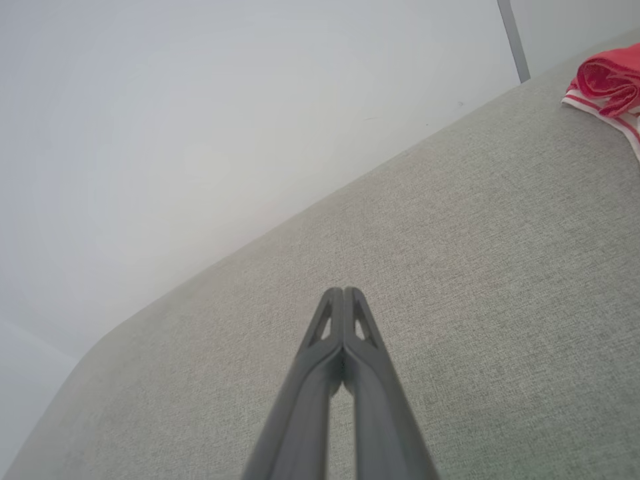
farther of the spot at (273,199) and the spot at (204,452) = The spot at (273,199)
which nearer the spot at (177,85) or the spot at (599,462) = The spot at (599,462)
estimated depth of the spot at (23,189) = 24.7 inches
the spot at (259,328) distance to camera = 11.8 inches
